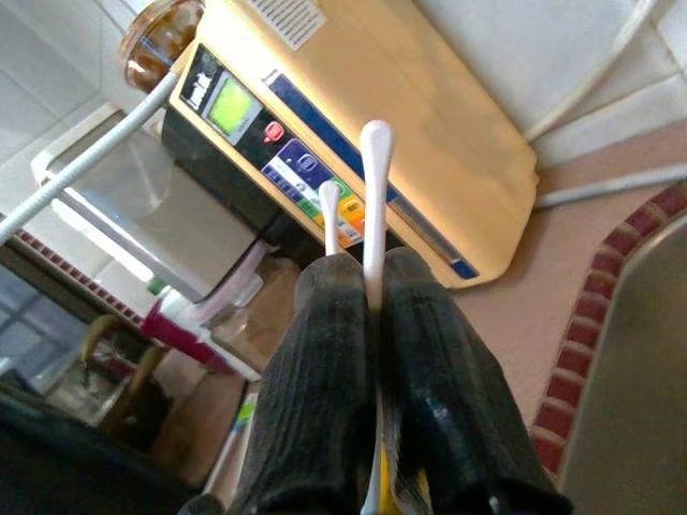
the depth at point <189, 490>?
46.0 centimeters
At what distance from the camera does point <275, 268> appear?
45.9 centimeters
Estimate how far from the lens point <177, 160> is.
45.3 centimeters
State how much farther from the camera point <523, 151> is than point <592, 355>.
11.5 centimeters
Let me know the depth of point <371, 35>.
29.2 centimeters
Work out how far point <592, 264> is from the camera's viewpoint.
28.5 centimeters
